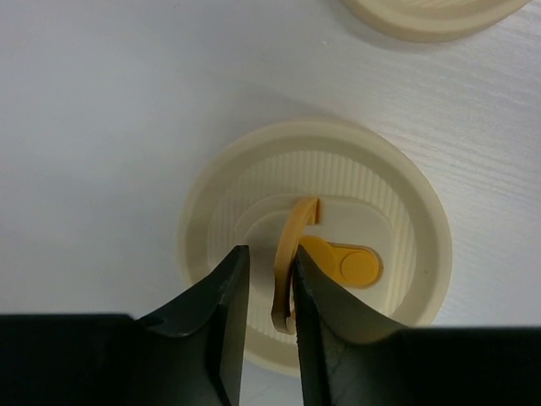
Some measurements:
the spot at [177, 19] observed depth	20 cm
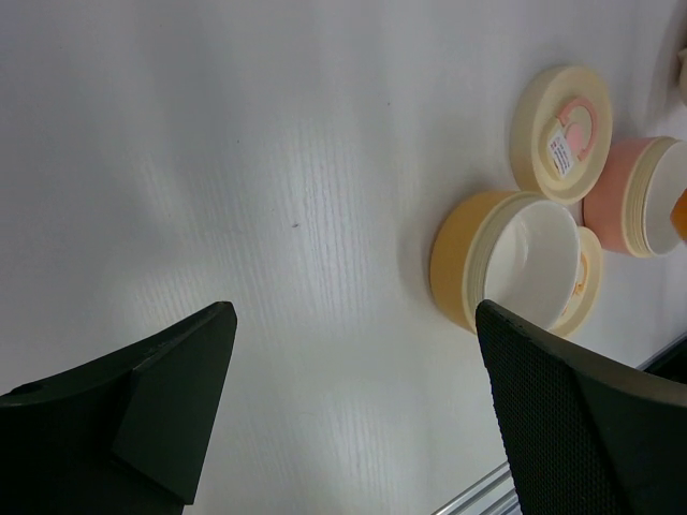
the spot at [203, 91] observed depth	21 cm
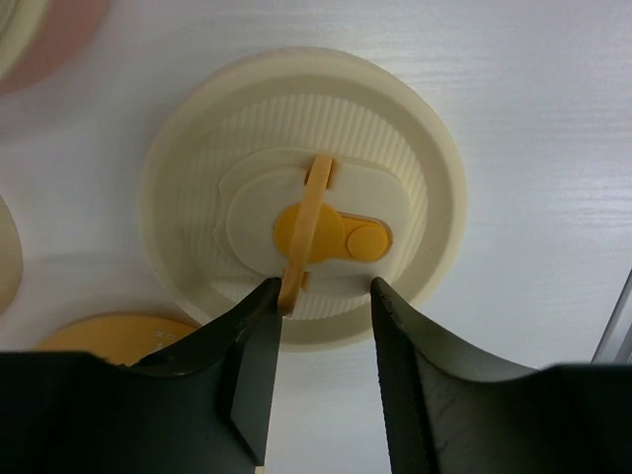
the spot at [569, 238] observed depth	17 cm
